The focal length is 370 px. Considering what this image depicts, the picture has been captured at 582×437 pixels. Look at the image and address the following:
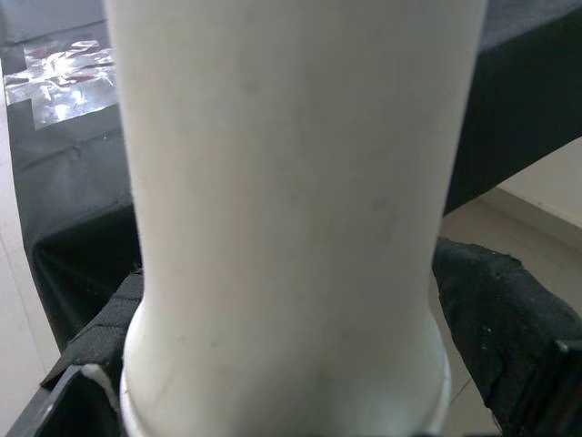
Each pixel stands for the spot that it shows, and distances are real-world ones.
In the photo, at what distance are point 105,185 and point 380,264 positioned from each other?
0.16 meters

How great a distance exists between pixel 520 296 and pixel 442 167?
2.9 cm

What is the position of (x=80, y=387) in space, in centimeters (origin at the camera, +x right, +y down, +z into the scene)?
(-3.5, 2.8, 6.1)

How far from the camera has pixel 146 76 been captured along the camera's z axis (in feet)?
0.20

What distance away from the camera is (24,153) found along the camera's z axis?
0.676 feet

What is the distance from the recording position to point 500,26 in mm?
268

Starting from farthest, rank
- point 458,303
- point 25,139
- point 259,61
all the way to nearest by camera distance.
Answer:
point 25,139
point 458,303
point 259,61

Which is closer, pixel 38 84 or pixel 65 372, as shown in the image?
pixel 65 372

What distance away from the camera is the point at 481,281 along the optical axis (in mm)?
77

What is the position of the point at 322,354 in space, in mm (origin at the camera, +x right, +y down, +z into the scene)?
(5, 23, 62)

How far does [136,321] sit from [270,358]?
0.086 feet

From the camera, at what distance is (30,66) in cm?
28.8

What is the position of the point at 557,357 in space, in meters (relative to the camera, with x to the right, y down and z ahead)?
(0.042, 0.022, 0.059)

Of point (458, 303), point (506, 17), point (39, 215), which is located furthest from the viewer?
point (506, 17)

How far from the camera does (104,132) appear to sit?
8.44 inches

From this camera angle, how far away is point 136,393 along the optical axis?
2.49 inches

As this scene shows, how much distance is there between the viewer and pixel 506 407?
67mm

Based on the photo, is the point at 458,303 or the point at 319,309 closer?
the point at 319,309

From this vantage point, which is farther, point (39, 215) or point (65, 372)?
point (39, 215)

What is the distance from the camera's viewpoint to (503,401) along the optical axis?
2.69 inches

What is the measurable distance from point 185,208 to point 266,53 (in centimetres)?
2.7

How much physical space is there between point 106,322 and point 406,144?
0.206ft
